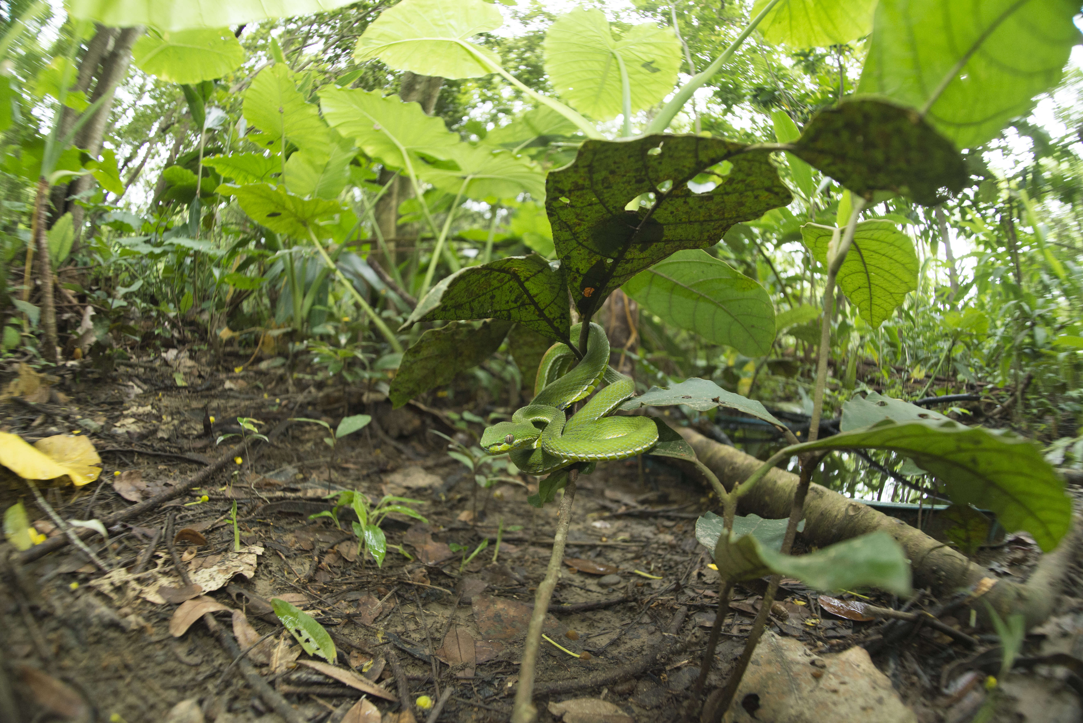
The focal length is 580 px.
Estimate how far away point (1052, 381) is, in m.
0.490
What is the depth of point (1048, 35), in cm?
29.2
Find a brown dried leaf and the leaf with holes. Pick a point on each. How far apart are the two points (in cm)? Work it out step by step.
Brown dried leaf: pixel (350, 679), depth ~ 39.3 cm
Leaf with holes: pixel (654, 224), depth ~ 41.4 cm
Difference in the image plane ~ 37.5 cm
Depth difference = 41.4 - 39.3 = 2.1 cm
Total distance = sqrt(difference in the image plane**2 + depth difference**2) = sqrt(37.5**2 + 2.1**2) = 37.6 cm
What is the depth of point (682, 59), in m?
0.603
